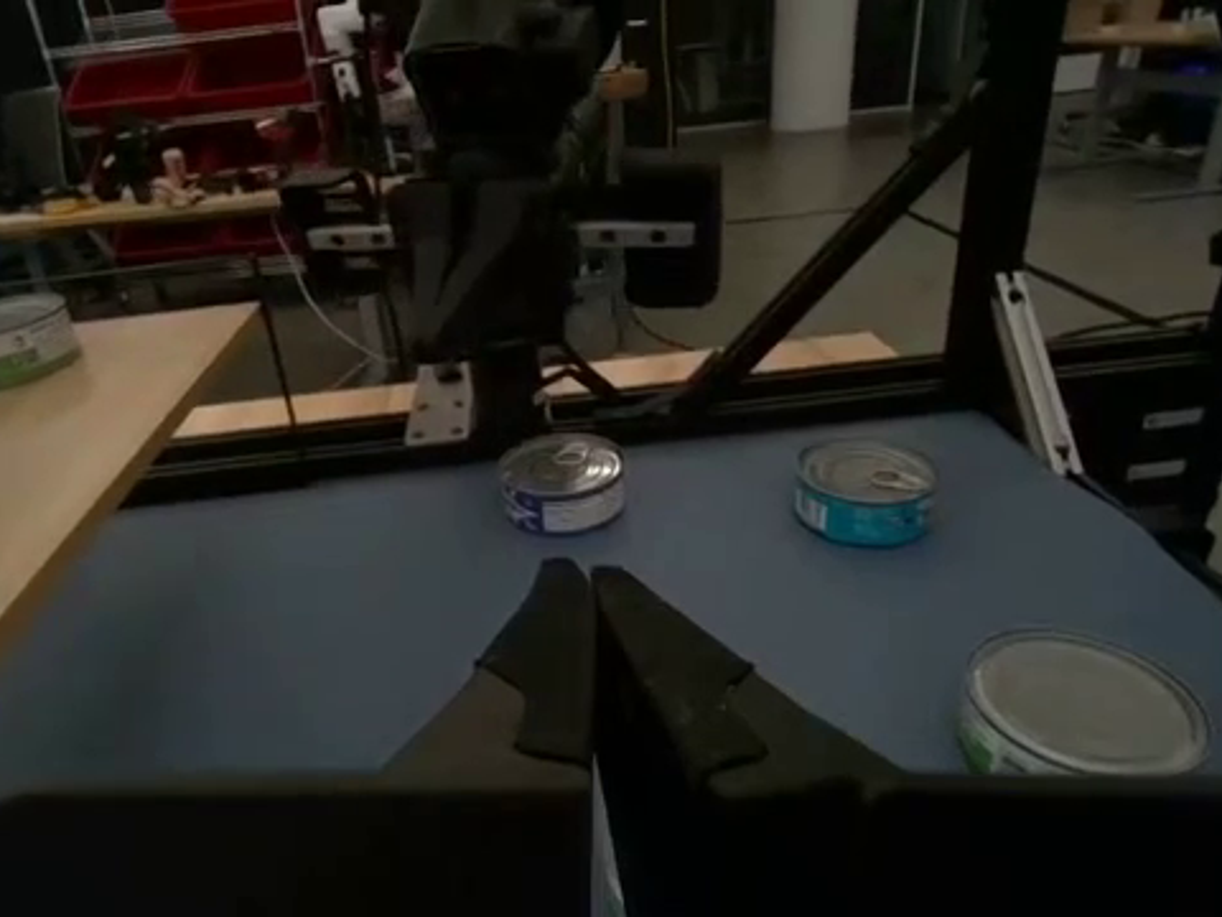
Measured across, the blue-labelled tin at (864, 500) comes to 7.7 centimeters.
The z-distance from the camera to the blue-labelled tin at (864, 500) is 48.7 centimeters.
